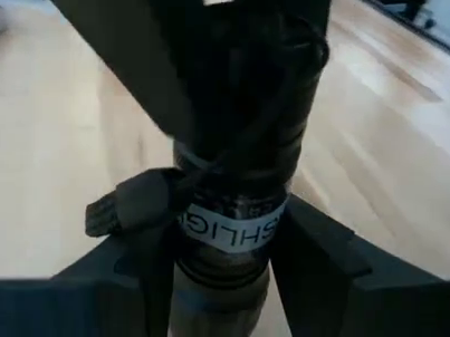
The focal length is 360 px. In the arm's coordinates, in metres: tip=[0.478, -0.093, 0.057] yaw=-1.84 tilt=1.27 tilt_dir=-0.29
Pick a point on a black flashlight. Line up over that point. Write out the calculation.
Black flashlight: at (236, 203)
Where the gripper would land: (208, 291)
Gap right in the picture ≈ -0.002 m
Gap up in the picture ≈ -0.026 m (as if seen from straight overhead; perspective puts the point's pixel above the landing spot)
Picture right, in the arm's axes = (cos(yaw), sin(yaw)) = (cos(-1.84), sin(-1.84)) = (-0.266, -0.964)
Picture up, in the arm's axes = (-sin(yaw), cos(yaw)) = (0.964, -0.266)
Move = gap right × picture right + gap up × picture up = -0.002 × (-0.266, -0.964) + (-0.026) × (0.964, -0.266) = (-0.025, 0.009) m
Target = tip + move = (0.478, -0.093) + (-0.025, 0.009) = (0.453, -0.084) m
Distance to move = √((-0.025)² + 0.009²) = 0.027 m
Lined up before the move (within 0.02 m)? 0.027 ≥ 0.02, so no
